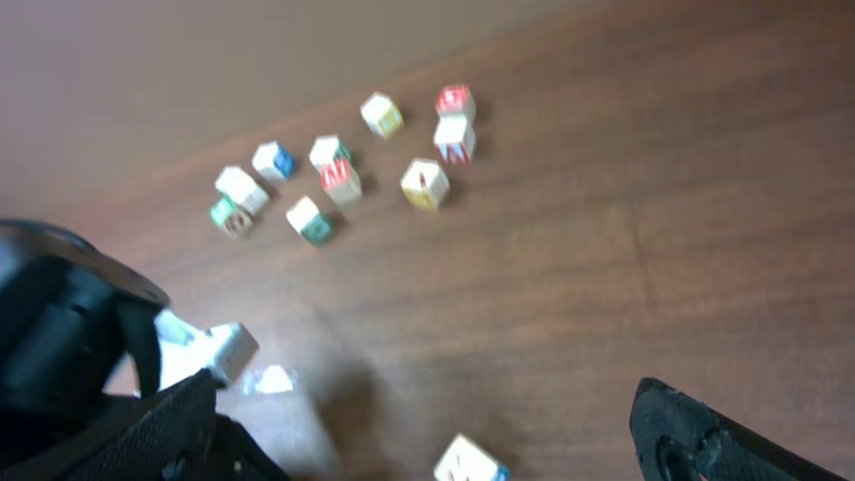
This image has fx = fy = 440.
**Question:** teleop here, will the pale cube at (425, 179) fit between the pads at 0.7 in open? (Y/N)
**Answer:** N

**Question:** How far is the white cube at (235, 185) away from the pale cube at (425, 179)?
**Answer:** 10.0 in

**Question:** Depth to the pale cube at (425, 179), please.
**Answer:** 15.6 in

